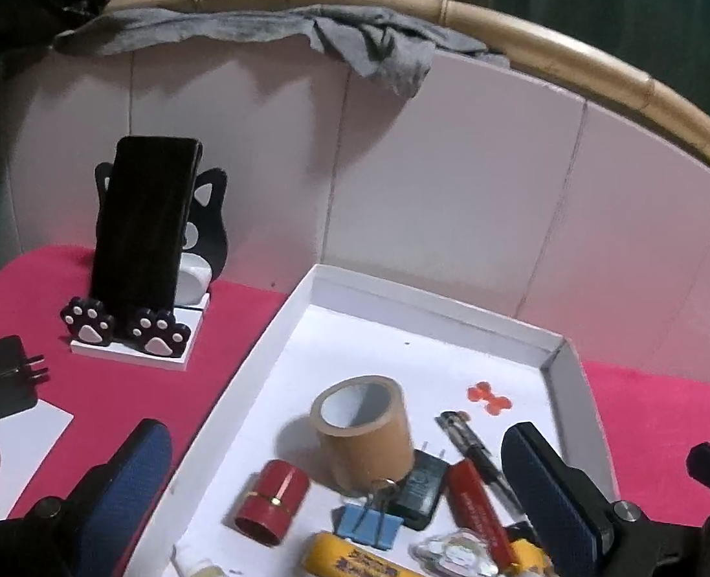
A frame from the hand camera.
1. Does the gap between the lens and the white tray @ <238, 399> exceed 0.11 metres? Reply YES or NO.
YES.
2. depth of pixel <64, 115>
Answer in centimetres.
Close to 29.8 centimetres.
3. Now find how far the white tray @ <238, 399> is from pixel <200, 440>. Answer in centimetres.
I get 4.7 centimetres.
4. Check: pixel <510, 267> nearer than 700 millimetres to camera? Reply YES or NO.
YES.
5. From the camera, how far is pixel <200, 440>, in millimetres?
It's roughly 186 millimetres from the lens.
